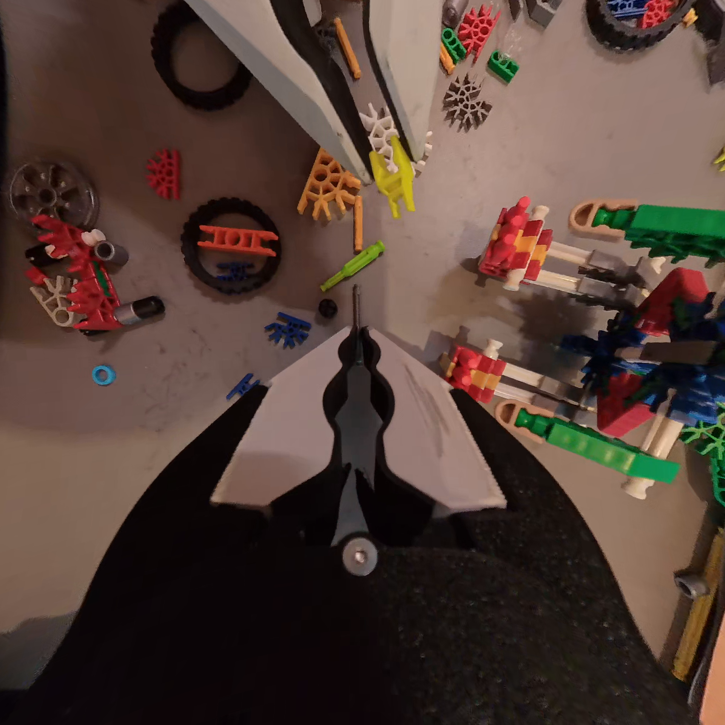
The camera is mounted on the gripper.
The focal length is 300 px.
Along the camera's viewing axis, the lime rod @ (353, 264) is 14.7 cm out.
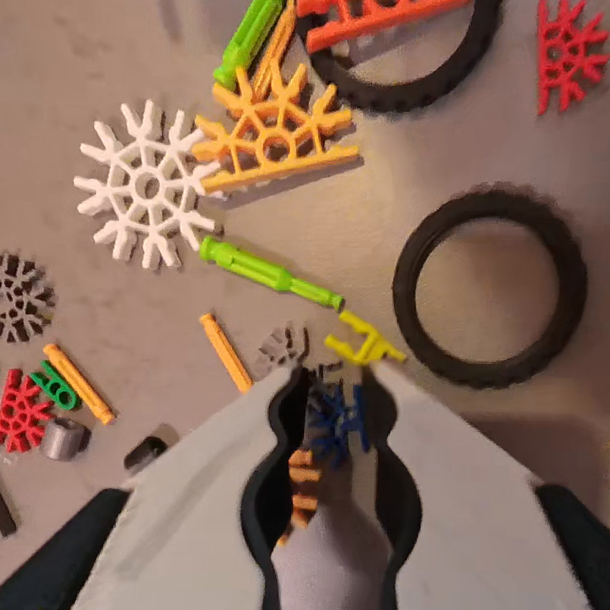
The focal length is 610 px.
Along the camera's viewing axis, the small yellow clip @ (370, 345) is 15.2 cm out.
